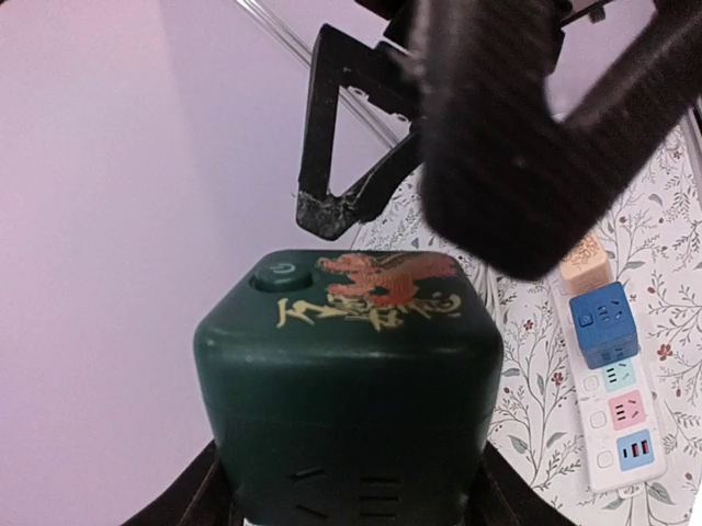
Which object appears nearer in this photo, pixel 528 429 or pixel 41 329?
pixel 528 429

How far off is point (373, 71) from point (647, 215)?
470mm

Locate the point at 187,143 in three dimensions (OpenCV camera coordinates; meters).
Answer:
(-0.303, -0.216, 0.639)

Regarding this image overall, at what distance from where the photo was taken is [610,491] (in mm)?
256

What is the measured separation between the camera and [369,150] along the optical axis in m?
0.941

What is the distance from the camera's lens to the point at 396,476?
0.062 meters

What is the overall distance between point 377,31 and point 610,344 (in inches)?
28.87

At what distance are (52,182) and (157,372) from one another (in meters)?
0.372

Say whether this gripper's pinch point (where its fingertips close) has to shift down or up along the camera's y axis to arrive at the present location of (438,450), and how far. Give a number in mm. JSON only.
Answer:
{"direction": "up", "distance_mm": 18}

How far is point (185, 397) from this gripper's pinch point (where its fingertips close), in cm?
61.7

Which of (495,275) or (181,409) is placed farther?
(181,409)

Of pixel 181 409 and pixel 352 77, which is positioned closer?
pixel 352 77

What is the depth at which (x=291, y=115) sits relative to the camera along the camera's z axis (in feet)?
2.611

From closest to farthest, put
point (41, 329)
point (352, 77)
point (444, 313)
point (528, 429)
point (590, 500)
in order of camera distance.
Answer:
point (444, 313) < point (352, 77) < point (590, 500) < point (528, 429) < point (41, 329)

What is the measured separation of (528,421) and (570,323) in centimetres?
12.3

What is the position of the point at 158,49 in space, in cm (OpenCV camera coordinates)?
(-37.6, -41.2, 59.9)

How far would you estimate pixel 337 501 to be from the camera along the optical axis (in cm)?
6.5

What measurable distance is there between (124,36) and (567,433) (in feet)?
3.094

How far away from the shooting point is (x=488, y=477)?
2.71 inches

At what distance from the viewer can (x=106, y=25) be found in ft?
1.722

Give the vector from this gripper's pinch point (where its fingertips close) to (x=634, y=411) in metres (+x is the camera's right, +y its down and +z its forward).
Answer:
(0.275, 0.095, 0.172)

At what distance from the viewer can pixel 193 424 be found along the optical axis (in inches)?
23.64

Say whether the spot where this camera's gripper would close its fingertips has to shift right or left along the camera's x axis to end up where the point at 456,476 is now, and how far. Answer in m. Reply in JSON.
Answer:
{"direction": "right", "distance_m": 0.021}

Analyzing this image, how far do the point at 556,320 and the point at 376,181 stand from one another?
0.399m

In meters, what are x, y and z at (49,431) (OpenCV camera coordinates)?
(-0.489, 0.286, 0.433)

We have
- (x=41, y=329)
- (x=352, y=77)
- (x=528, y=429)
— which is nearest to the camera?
(x=352, y=77)

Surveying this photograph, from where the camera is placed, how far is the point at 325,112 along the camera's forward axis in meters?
0.120
